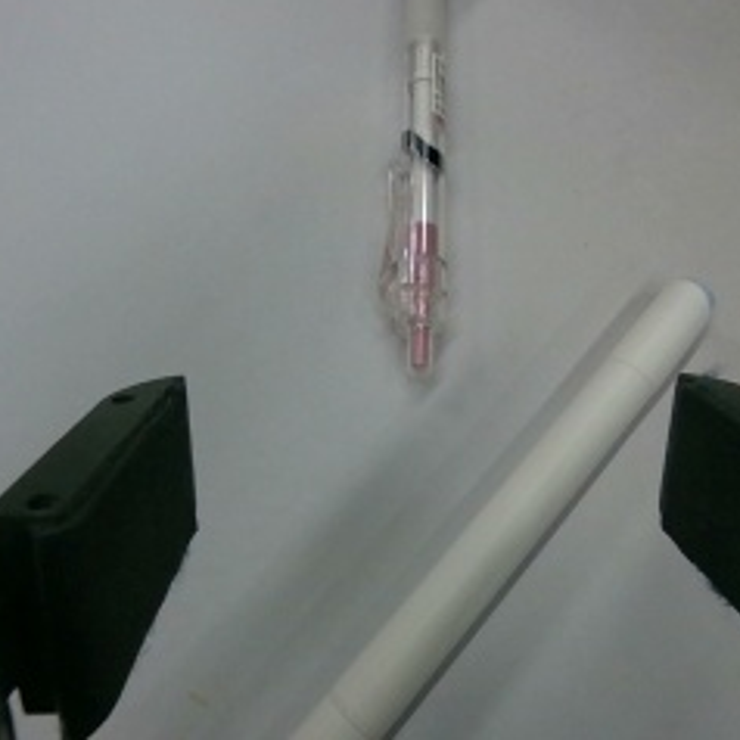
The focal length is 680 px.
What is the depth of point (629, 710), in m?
0.13
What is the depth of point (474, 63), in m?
0.19
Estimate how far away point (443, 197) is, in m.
0.17
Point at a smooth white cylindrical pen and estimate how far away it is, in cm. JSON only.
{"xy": [374, 694], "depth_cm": 12.5}
